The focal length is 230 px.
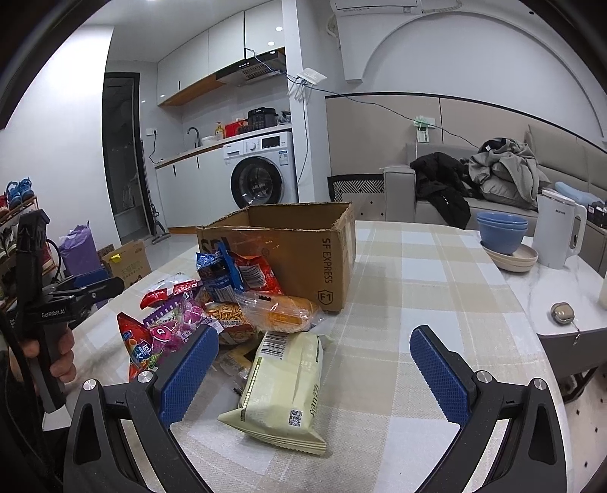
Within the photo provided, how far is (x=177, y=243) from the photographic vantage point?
8.096ft

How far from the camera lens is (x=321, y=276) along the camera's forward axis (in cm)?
27.9

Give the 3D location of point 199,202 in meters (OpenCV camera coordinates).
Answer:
(-1.357, -0.717, 2.450)

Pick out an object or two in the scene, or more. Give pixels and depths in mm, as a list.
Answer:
- cardboard box [304,247]: 266 mm

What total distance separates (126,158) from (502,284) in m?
4.12

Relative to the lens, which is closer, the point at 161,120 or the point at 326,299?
the point at 326,299

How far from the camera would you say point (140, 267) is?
4.585ft

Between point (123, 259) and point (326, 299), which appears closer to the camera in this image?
point (326, 299)

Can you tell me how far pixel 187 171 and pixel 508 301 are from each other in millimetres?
2957

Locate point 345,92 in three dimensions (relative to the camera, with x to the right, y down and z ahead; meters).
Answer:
(0.368, -2.001, 2.166)

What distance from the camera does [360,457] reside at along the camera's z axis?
5.03 inches

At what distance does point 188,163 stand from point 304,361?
9.317 feet

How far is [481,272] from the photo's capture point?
34.6cm

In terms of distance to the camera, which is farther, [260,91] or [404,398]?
[260,91]

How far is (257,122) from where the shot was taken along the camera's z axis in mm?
2026

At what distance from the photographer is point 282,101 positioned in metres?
2.21

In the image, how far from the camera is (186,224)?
2674 mm

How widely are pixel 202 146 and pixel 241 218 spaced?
231.6 cm
